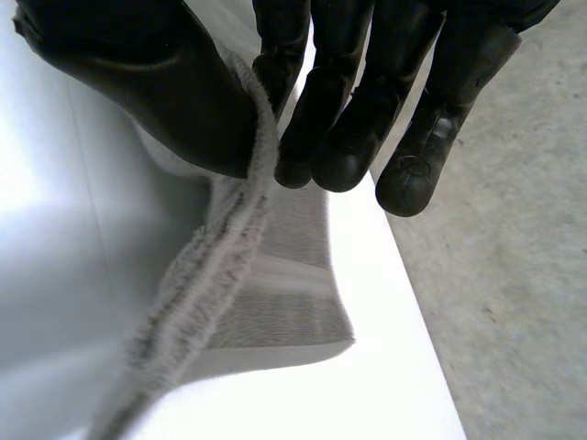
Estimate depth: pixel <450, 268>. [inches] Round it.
25 in
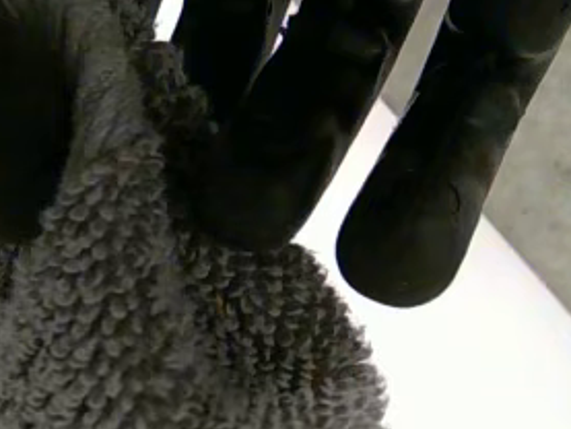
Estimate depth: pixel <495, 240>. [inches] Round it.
25 in
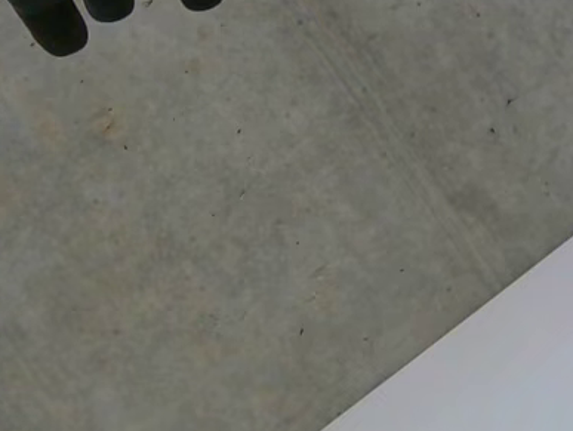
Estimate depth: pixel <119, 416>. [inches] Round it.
25 in
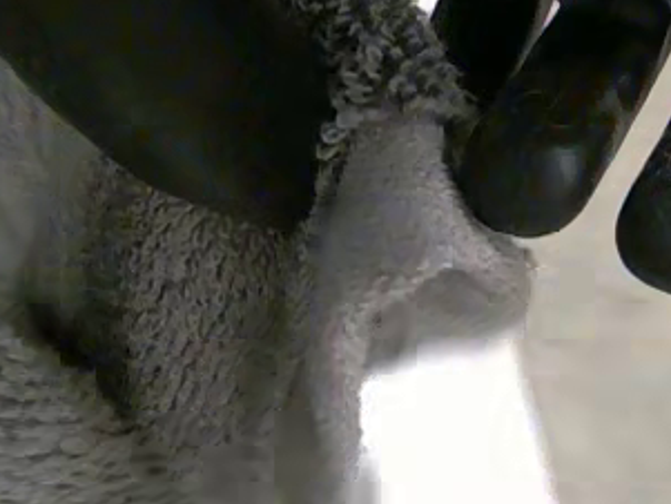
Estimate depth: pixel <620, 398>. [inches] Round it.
24 in
